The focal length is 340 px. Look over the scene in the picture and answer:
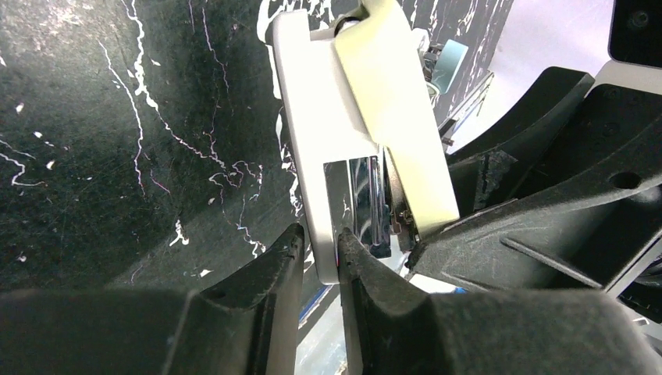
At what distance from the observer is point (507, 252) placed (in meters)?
0.129

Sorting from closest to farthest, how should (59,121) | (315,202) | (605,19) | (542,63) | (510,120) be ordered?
1. (59,121)
2. (315,202)
3. (510,120)
4. (605,19)
5. (542,63)

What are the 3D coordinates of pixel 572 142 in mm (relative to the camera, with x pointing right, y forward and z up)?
(119, 160, 23)

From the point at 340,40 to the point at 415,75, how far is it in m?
0.023

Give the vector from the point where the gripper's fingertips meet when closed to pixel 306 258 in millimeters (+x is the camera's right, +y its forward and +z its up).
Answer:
(-13, 127, -38)

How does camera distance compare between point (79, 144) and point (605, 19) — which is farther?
point (605, 19)

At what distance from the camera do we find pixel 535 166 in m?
0.169

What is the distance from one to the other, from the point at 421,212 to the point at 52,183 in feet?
0.374

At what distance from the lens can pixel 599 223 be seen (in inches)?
5.31

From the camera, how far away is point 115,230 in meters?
0.117

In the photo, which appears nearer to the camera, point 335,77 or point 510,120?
point 335,77

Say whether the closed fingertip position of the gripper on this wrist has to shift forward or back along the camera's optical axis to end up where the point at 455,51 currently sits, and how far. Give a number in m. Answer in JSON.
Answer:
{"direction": "forward", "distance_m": 0.089}

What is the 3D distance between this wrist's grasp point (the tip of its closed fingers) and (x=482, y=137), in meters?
0.093

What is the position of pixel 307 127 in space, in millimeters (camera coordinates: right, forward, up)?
(-5, 103, 19)

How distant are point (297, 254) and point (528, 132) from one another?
125 mm

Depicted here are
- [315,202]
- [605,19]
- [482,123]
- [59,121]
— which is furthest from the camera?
[482,123]

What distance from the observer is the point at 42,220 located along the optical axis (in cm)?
9.6

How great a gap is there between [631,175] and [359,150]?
99 millimetres

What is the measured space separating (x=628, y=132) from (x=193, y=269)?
20.6cm

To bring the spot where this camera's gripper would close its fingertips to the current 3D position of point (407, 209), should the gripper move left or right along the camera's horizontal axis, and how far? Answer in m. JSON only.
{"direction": "right", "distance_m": 0.033}

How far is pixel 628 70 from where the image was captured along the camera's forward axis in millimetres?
163

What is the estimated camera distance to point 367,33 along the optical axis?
0.290ft

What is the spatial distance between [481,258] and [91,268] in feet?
0.460

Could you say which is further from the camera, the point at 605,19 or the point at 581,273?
the point at 605,19

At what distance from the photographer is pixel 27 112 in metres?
0.082

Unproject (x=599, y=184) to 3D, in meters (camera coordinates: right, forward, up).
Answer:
(0.099, 0.120, 0.002)

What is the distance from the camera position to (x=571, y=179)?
12.6cm
